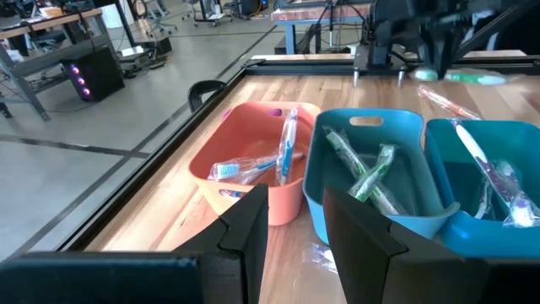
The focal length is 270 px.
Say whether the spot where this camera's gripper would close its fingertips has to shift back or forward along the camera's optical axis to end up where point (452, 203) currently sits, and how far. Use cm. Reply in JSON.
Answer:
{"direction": "forward", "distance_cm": 15.4}

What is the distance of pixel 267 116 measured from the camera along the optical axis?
18.62 inches

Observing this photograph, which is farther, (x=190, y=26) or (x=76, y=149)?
(x=190, y=26)

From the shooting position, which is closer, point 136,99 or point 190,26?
point 136,99

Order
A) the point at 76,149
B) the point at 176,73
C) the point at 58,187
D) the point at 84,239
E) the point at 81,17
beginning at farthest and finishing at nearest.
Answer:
the point at 176,73, the point at 81,17, the point at 76,149, the point at 58,187, the point at 84,239

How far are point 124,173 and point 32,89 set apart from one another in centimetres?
226.8

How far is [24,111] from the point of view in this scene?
3.394 metres

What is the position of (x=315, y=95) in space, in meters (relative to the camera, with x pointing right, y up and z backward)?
(0.106, 0.141, -0.655)

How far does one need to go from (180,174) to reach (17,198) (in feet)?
7.683

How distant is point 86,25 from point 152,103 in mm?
1437

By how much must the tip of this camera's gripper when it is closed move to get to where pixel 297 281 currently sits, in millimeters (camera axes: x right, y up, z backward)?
(17, -115, -177)

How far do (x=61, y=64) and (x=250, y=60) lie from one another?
349.7 cm

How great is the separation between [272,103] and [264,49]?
4167 mm

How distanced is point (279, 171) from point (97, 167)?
234.6 cm

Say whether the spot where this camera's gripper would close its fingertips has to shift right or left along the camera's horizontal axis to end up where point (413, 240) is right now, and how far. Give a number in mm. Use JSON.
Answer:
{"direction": "right", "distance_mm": 23}

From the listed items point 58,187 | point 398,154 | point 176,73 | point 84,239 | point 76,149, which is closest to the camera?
point 84,239

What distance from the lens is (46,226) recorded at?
5.685 feet

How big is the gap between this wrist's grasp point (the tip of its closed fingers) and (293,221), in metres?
0.251

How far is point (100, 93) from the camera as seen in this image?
136.41 inches

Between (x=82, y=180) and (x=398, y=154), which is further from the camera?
(x=82, y=180)

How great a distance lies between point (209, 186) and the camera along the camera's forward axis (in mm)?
317

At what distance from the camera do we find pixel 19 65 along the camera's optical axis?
9.609 ft

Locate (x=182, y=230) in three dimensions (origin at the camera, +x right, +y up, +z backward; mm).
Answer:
(-118, -102, -360)

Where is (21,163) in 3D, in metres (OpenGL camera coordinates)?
(-2.239, -0.084, -2.416)

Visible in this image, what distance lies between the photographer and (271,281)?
0.290 metres

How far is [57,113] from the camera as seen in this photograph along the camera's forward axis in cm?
323.4

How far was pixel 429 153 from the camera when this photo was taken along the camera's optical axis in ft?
1.163
